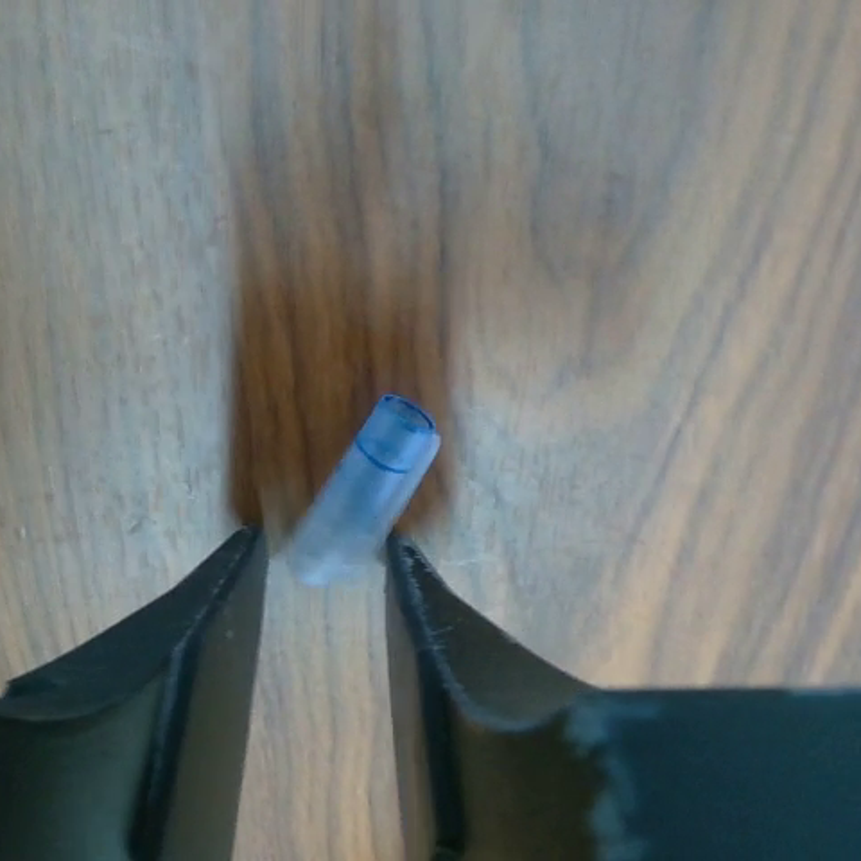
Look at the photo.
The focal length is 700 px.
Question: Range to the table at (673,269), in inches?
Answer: 5.0 inches

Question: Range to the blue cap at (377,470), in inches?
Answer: 5.2 inches

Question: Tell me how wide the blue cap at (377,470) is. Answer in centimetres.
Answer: 1.5 centimetres

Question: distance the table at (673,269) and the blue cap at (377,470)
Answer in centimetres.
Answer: 6.6 centimetres

